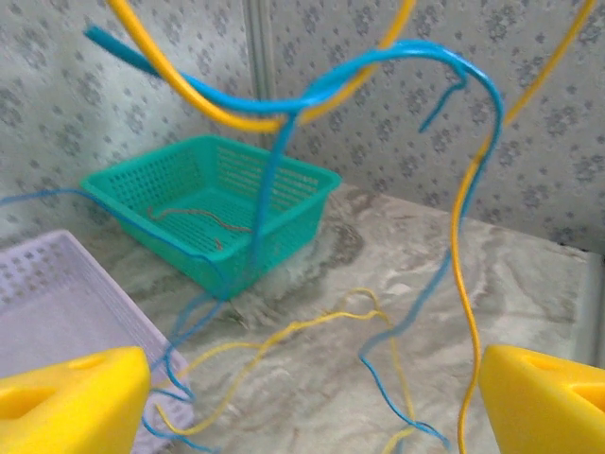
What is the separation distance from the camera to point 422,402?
14.46 inches

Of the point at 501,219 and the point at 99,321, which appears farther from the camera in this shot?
the point at 501,219

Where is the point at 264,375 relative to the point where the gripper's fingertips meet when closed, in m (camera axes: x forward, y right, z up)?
(0.306, -0.048, -0.125)

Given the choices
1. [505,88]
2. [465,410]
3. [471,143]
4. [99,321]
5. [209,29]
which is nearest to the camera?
[465,410]

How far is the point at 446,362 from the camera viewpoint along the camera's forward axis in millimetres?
404

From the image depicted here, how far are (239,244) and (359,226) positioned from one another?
0.885 ft

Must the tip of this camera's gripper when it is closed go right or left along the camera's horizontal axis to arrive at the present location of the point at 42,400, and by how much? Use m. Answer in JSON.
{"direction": "left", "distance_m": 0.053}

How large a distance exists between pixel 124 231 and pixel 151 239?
5.86 inches

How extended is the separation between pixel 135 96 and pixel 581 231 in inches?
31.10

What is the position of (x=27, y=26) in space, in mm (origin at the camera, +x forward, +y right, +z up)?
(491, -373, 268)

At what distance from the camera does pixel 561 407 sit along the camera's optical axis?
64 millimetres

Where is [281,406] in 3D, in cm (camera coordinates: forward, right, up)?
(37.0, -2.6, -17.9)

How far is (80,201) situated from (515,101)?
0.727 meters

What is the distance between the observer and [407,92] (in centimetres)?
67.9

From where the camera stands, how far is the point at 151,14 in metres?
0.617

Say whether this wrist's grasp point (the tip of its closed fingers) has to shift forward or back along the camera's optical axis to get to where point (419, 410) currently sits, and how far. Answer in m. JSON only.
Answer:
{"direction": "forward", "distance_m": 0.268}

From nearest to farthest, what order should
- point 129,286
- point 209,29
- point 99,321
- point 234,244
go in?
point 234,244, point 99,321, point 129,286, point 209,29

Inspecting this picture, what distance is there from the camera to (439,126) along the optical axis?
67.4 centimetres

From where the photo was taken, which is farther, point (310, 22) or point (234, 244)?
point (310, 22)

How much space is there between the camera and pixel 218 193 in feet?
2.423

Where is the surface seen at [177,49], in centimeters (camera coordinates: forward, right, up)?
(67.2, -23.7, 32.5)

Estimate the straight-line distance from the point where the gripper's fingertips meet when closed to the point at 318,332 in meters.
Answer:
0.365

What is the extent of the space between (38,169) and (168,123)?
236mm

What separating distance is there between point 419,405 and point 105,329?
1.235ft

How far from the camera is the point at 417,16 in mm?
609

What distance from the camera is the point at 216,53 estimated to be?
745 millimetres
